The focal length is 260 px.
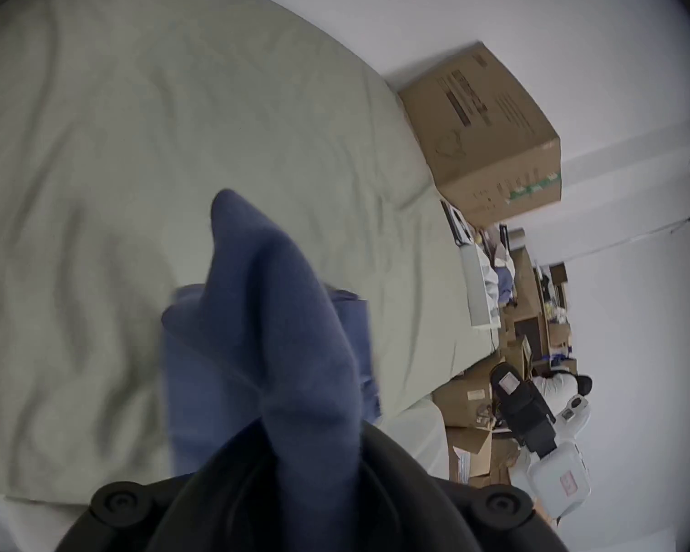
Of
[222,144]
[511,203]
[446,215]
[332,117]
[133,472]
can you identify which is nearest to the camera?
[133,472]

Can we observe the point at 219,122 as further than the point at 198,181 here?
Yes

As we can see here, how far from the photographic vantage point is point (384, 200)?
0.51 metres

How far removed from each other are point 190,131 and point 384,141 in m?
0.52

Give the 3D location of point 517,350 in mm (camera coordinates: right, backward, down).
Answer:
(1203, -1502, 487)

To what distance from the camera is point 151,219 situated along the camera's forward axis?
184 mm

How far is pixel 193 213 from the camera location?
0.710ft

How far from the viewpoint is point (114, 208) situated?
158 mm

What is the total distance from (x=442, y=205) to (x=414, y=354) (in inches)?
22.96

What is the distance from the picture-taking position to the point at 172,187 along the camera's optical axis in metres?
0.20

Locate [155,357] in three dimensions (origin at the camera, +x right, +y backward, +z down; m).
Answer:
(-0.149, -0.161, 0.065)

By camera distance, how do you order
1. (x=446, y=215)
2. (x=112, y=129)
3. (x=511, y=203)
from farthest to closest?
(x=511, y=203) → (x=446, y=215) → (x=112, y=129)

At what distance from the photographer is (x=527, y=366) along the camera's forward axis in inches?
62.01

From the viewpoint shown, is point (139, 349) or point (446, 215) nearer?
point (139, 349)

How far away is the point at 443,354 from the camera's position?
1.779 ft

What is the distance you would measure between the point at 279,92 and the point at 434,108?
0.82m

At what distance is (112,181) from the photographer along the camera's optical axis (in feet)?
0.52

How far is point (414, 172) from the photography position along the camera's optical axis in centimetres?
72.2

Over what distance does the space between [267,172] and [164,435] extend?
306mm

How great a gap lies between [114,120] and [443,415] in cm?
182.1

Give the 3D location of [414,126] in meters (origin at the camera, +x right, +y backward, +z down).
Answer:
(0.307, -0.960, -0.626)

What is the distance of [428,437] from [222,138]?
1.859 feet
